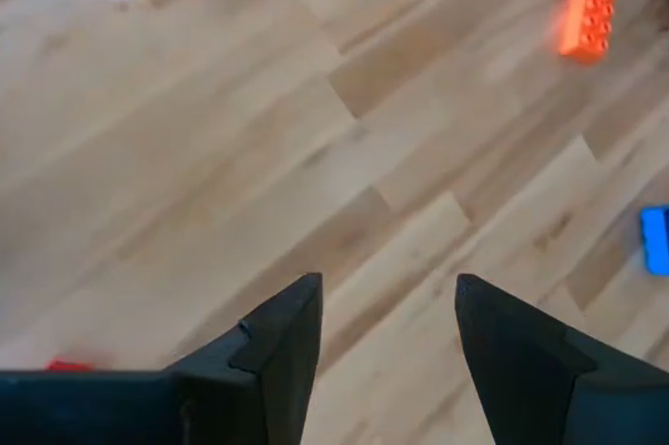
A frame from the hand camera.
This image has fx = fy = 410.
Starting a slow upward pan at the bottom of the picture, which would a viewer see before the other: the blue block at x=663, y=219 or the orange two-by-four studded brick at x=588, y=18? The blue block.
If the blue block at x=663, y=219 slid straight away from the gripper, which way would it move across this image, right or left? Right.
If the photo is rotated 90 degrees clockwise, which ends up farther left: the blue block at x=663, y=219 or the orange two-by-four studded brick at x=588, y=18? The blue block.
